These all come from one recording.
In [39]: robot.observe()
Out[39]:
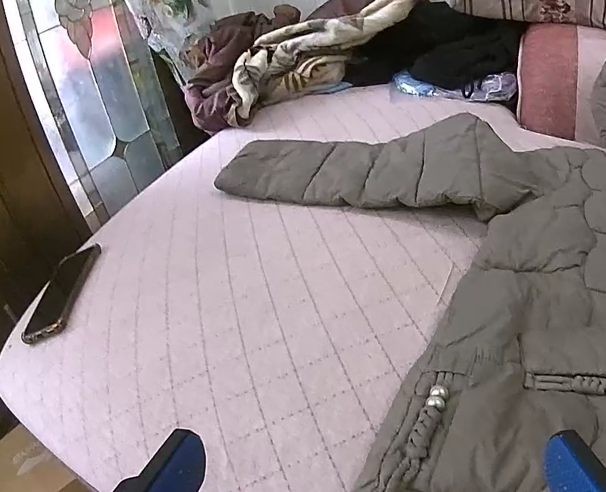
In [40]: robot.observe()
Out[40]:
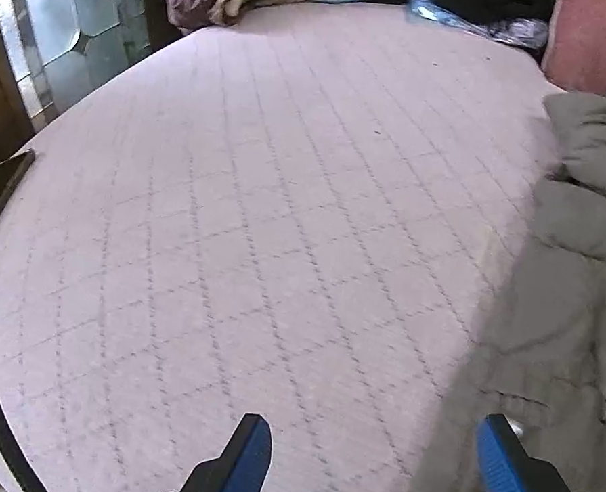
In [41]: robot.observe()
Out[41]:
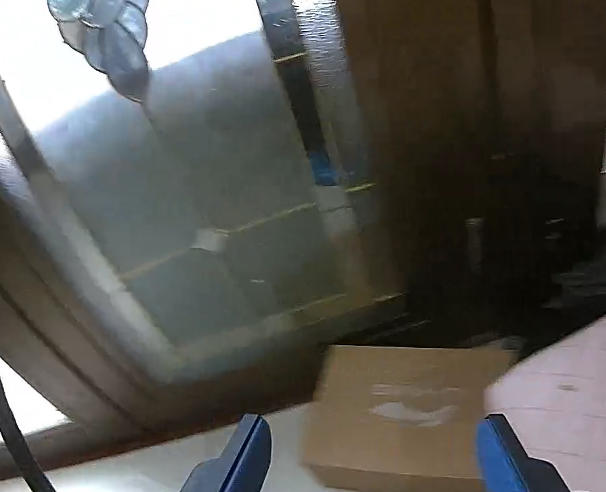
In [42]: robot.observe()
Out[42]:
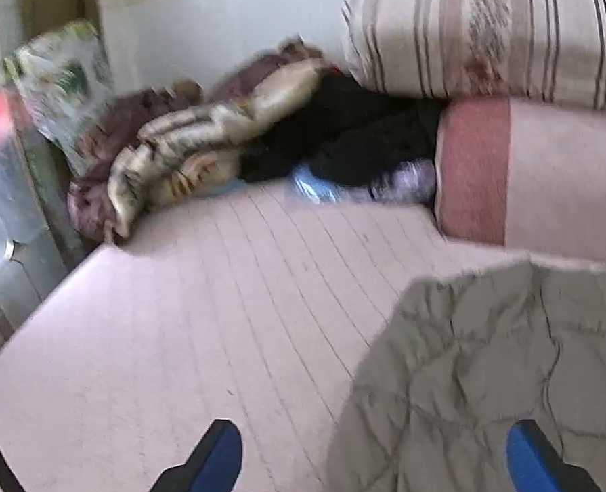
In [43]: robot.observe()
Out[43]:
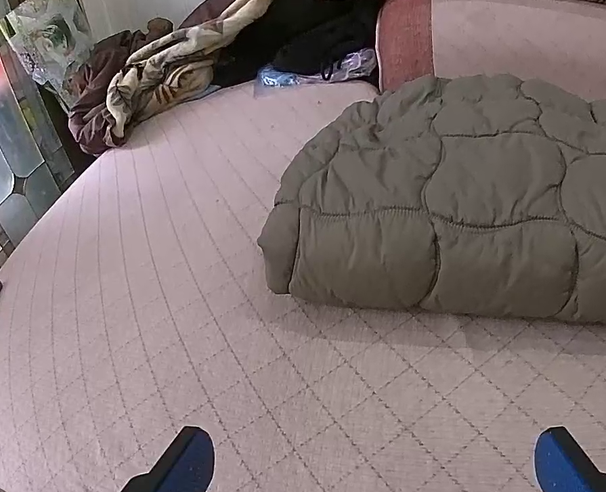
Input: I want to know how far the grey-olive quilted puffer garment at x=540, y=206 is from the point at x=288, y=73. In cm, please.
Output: Looks like 65.4 centimeters.
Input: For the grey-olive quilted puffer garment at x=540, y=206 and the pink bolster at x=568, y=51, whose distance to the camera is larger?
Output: The pink bolster, I'd say.
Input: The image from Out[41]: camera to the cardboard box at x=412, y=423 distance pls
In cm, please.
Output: It's 55.1 centimeters away.
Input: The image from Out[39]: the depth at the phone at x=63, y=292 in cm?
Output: Approximately 47.4 centimeters.
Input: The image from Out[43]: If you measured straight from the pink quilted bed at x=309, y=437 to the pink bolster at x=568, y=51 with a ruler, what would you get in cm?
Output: About 73.1 centimeters apart.
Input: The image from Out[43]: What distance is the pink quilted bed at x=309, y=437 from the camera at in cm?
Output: The pink quilted bed at x=309, y=437 sits about 25.5 centimeters away.
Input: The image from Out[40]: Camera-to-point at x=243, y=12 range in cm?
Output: Estimated at 64.1 centimeters.
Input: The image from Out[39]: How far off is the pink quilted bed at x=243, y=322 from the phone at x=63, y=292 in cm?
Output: I get 27.4 centimeters.
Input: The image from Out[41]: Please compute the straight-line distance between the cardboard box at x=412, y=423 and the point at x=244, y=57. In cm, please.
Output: Just about 56.5 centimeters.
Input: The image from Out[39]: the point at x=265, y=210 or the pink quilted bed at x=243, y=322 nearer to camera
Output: The pink quilted bed at x=243, y=322 is closer to the camera.
